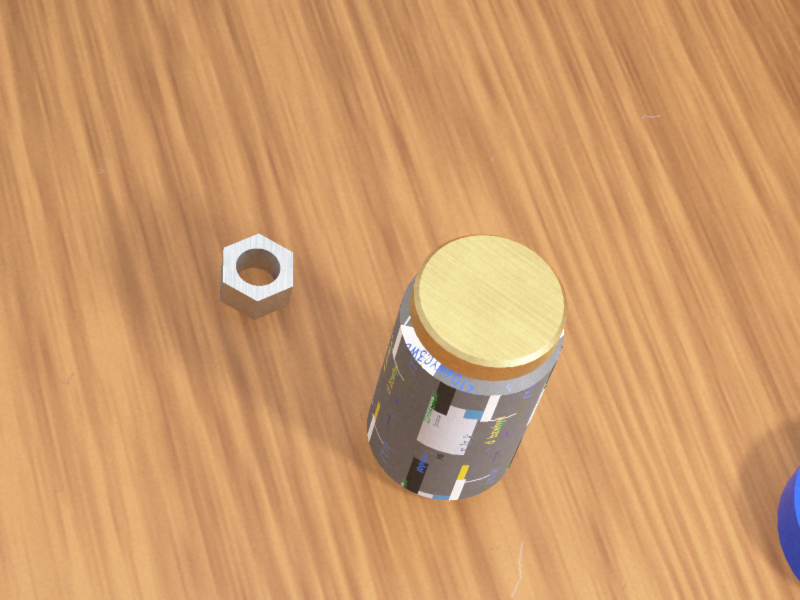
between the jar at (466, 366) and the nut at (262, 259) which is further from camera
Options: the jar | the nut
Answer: the nut
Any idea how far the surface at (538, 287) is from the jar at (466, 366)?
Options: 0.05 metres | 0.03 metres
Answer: 0.05 metres
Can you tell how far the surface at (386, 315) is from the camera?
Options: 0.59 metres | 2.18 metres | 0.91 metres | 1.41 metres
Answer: 0.91 metres
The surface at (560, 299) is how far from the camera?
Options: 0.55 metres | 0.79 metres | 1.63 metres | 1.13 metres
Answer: 0.79 metres
